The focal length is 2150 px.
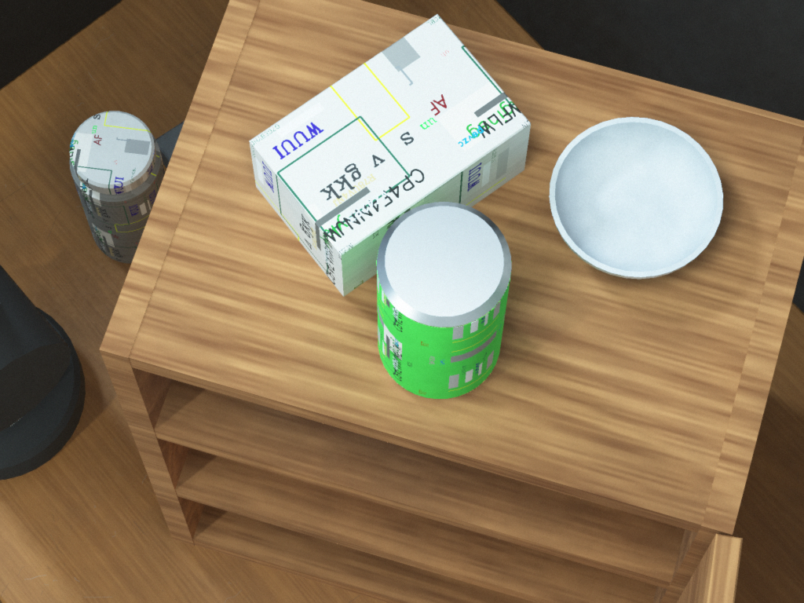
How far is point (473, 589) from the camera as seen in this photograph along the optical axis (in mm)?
1520

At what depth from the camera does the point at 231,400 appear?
1.289 meters

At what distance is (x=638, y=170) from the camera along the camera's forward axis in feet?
3.912

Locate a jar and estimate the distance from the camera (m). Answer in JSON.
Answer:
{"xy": [116, 179], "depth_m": 1.489}

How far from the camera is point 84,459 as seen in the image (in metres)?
1.569

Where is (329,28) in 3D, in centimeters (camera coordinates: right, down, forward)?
(-4.1, -15.6, 122.7)

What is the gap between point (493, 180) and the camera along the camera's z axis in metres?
1.176

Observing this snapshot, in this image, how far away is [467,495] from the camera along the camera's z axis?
126.9 centimetres

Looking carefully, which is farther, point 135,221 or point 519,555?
point 135,221

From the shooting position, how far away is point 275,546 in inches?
60.24

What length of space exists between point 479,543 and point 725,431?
29.2 centimetres

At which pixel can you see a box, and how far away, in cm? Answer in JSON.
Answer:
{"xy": [389, 149], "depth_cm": 113.2}

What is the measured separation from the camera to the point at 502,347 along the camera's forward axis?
1160 mm

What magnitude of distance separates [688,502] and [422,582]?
424 mm

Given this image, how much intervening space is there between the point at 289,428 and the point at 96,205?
31.3 cm

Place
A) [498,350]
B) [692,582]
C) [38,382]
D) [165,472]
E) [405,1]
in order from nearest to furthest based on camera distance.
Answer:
1. [498,350]
2. [692,582]
3. [165,472]
4. [38,382]
5. [405,1]

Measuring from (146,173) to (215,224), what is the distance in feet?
1.065

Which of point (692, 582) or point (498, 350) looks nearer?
point (498, 350)

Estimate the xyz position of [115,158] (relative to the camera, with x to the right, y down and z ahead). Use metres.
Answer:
(-0.199, -0.100, 1.495)
